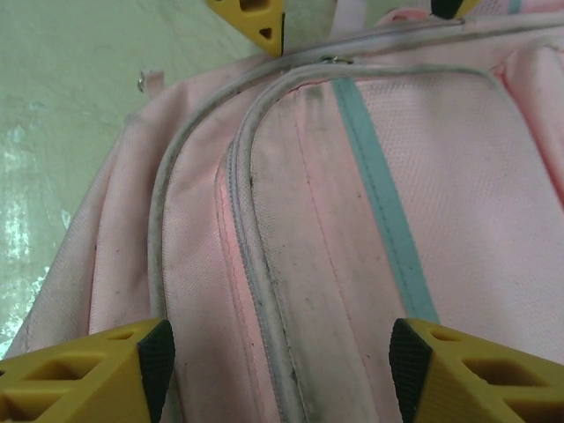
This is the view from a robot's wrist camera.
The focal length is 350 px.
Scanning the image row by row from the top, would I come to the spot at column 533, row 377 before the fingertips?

No

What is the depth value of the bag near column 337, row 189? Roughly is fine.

Around 5in

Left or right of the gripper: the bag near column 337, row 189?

Right

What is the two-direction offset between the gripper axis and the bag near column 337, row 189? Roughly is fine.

1in right, then 1in up

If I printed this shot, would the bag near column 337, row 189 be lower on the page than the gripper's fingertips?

No

